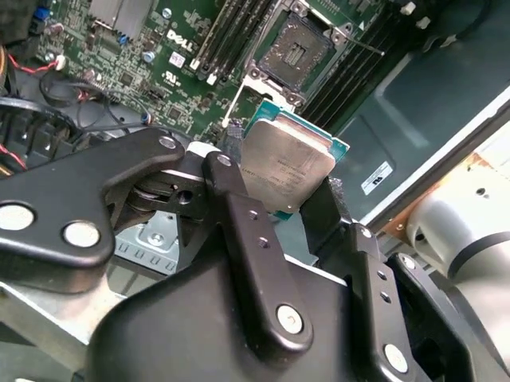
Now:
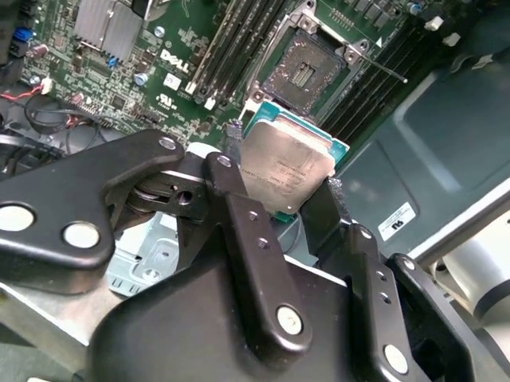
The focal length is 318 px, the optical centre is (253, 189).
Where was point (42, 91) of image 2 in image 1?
[56, 67]
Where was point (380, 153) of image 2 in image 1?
[364, 125]
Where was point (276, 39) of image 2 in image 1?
[271, 21]
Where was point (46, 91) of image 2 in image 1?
[60, 67]
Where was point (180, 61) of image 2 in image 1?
[185, 41]
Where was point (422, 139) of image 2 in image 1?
[399, 109]
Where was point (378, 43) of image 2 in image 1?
[360, 26]
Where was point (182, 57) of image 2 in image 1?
[187, 37]
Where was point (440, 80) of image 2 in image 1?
[414, 60]
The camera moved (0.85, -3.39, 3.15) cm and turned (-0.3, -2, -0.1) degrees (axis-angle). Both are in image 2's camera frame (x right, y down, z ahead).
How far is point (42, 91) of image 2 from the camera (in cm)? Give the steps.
Same point in image 1: (56, 67)
Lens distortion: small
Corrected for the turn = (56, 67) rotated by (0.3, 2, 0.1) degrees = (71, 67)
Shift in x = 71 − 42 = 29 px
Pixels from centre = 71 − 253 = -182 px
Depth = (focal length × move right − pixels from centre × move ahead) ÷ shift = (318 × 0.85 − (-182) × 3.15) ÷ 29 = (270.3 − (-573.3)) ÷ 29 = 843.6 ÷ 29 = 29.1 cm
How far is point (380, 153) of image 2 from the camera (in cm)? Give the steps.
Same point in image 1: (364, 125)
Lens distortion: small
Corrected for the turn = (364, 125) rotated by (0.3, 2, 0.1) degrees = (377, 123)
Shift in y = 123 − 153 = -30 px
Pixels from centre = 123 − 189 = -66 px
Depth = (focal length × move down − pixels from centre × move ahead) ÷ shift = (318 × (-3.39) − (-66) × 3.15) ÷ (-30) = (-1078.02 − (-207.9)) ÷ (-30) = -870.12 ÷ (-30) = 29.0 cm
